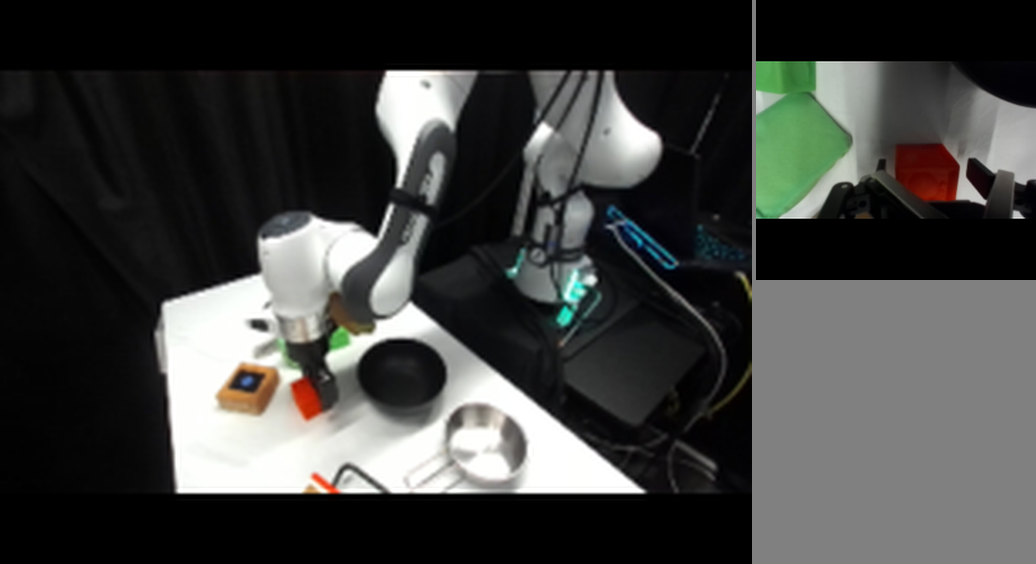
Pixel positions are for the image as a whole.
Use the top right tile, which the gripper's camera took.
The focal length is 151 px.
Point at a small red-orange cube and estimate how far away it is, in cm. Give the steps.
Pixel: (926, 173)
Endpoints: (895, 172), (959, 172)
Apparent size = 959 - 895 = 64 px
Real size ≈ 5.7 cm
Depth = focal length * real size / apparent size = 151 * 5.7 / 64 = 13.4 cm
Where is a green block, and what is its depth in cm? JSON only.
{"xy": [794, 150], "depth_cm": 13.5}
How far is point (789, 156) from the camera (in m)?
0.13
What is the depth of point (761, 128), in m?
0.13
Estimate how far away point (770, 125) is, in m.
0.13
